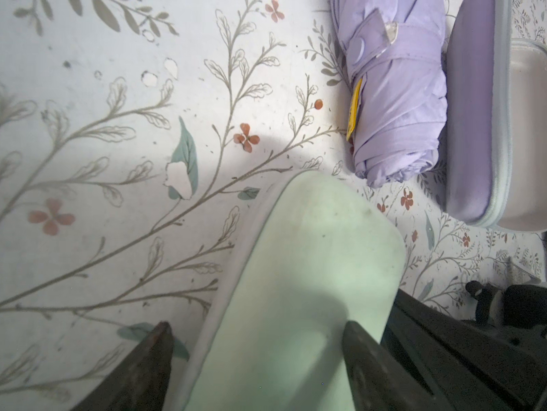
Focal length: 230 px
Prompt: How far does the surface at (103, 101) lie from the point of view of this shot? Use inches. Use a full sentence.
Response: The estimated depth of the surface at (103, 101) from the camera is 3.4 inches.

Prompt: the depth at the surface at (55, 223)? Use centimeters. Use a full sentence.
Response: The estimated depth of the surface at (55, 223) from the camera is 7.9 centimeters.

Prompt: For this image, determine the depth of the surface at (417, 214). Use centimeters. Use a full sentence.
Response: The distance from the camera to the surface at (417, 214) is 19.7 centimeters.

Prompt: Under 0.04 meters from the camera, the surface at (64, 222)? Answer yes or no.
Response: No

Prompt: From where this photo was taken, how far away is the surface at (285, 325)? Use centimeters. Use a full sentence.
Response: Measured from the camera, the surface at (285, 325) is 8.5 centimeters away.

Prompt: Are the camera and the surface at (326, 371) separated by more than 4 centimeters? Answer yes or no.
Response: Yes

